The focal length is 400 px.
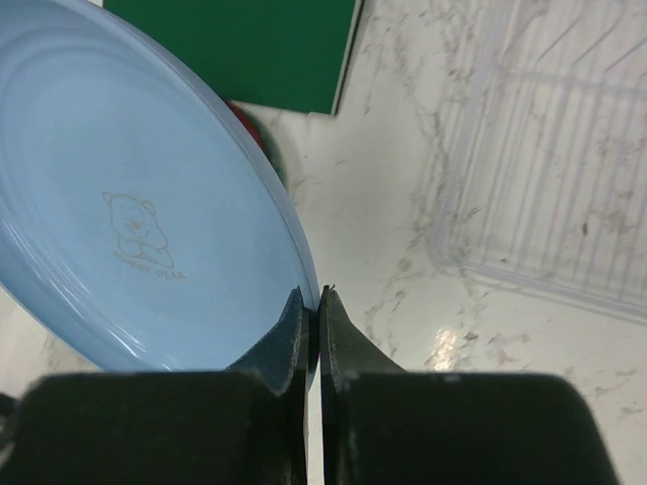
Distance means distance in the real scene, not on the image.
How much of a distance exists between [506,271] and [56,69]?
1.259ft

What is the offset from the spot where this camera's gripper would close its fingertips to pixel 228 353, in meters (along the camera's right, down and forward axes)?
(-0.046, 0.036, 0.056)

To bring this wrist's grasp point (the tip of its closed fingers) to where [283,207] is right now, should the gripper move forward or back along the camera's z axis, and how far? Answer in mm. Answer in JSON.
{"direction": "back", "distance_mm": 19}

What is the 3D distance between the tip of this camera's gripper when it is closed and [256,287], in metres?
0.04

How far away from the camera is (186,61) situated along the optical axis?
1.530 feet

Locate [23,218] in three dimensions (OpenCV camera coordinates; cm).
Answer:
(-15.2, -1.2, 19.9)

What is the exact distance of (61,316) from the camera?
8.73 inches

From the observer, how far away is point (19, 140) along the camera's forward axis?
0.17 meters

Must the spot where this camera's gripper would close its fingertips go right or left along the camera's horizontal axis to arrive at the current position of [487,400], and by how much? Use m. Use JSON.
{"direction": "right", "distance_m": 0.016}

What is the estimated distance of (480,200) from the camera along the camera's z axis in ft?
1.31

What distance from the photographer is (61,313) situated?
0.727 feet

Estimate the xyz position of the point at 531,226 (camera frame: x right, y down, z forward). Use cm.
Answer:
(20.7, -1.6, 38.8)

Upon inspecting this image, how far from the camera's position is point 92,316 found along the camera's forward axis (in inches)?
8.81

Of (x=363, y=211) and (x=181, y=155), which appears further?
(x=363, y=211)

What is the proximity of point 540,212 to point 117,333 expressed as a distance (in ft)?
1.24

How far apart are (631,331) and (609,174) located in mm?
150

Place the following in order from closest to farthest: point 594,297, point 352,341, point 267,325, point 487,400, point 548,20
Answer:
point 487,400, point 352,341, point 267,325, point 594,297, point 548,20

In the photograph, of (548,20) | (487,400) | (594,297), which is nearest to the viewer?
(487,400)

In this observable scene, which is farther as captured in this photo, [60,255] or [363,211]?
[363,211]

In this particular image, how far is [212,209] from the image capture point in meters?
0.16

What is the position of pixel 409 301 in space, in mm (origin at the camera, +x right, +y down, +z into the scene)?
(90, 60, 404)

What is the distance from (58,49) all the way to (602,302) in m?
0.45

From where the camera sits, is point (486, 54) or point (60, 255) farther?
point (486, 54)

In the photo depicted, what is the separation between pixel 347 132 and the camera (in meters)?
0.43

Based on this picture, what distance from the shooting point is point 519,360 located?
380mm

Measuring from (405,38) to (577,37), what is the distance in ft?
0.56

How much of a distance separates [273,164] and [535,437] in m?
0.43
